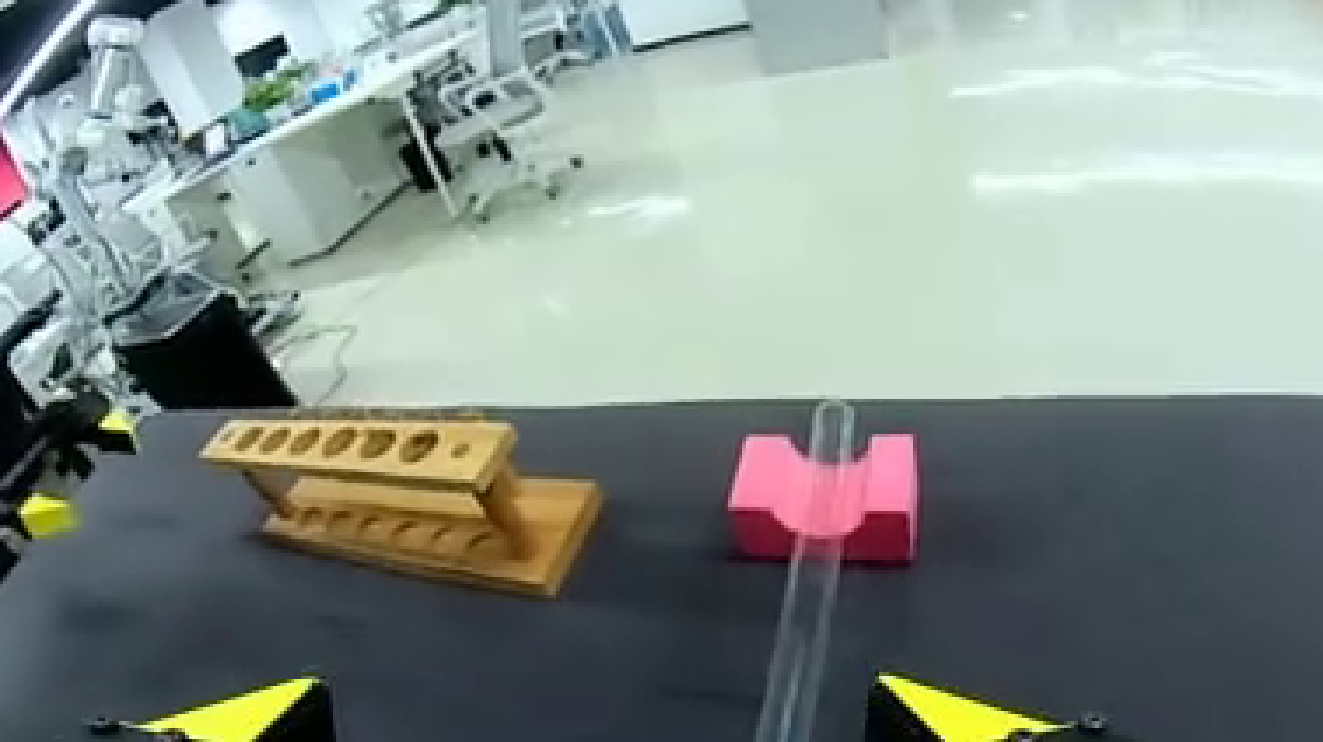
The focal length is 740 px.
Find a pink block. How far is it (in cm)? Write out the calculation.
Pixel: (771, 498)
Endpoints: (729, 498), (915, 498)
Size in the image = 915 - 729 = 186 px
True size ~ 7.9 cm
Depth = focal length * true size / size in the image = 740 * 7.9 / 186 = 31.4 cm
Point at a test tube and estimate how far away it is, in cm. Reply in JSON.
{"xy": [817, 558], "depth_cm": 30.6}
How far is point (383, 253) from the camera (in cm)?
335.0
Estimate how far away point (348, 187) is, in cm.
378.3
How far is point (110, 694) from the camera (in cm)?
39.6
